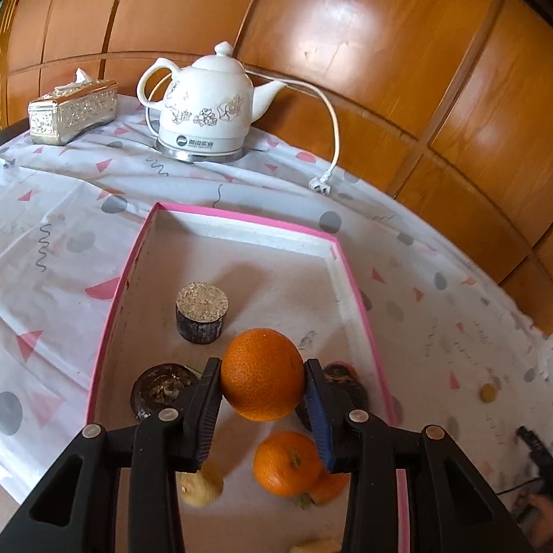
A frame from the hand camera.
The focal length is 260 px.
Pushing the orange at (x=263, y=367) to the pink-edged tray at (x=286, y=277) moves it, in depth from the camera, farther
toward the kettle, the camera-relative depth direction for the orange at (x=263, y=367): farther
In image terms, the vertical direction the pink-edged tray at (x=286, y=277) must move to reach the kettle is up.
Vertical direction in the photo, the kettle to the orange at (x=263, y=367): down.
